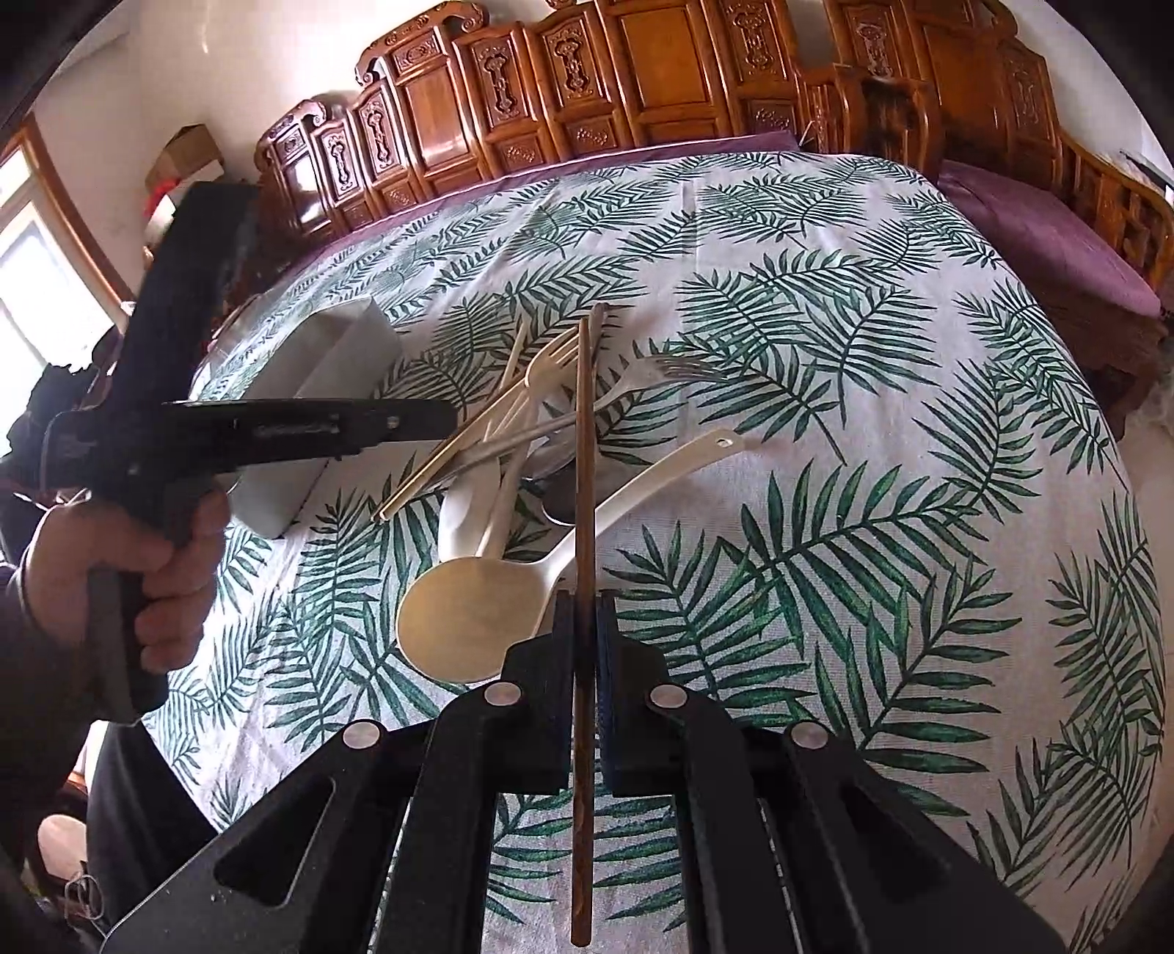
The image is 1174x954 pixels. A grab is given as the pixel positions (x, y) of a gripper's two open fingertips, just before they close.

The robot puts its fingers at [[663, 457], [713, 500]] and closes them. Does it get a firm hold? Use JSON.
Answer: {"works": true}

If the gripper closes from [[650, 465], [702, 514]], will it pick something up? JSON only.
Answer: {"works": true}

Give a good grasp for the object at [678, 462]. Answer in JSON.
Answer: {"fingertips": [[667, 444], [727, 500]]}

